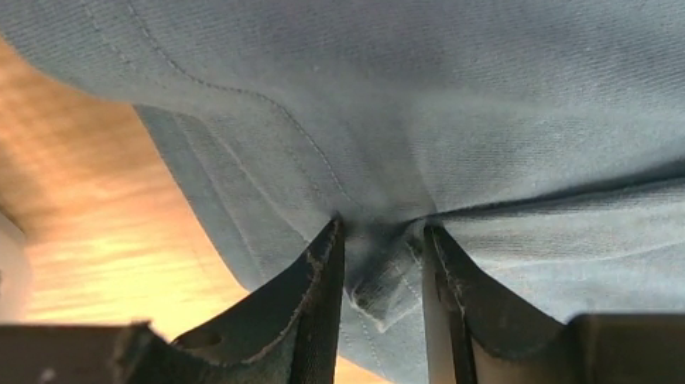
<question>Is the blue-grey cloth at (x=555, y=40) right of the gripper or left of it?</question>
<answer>Right.</answer>
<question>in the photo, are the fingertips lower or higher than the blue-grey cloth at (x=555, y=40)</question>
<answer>Lower.</answer>
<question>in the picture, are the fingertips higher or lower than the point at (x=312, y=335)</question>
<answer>Higher.</answer>
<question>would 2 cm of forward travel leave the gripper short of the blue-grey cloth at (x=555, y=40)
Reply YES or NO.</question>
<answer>NO.</answer>
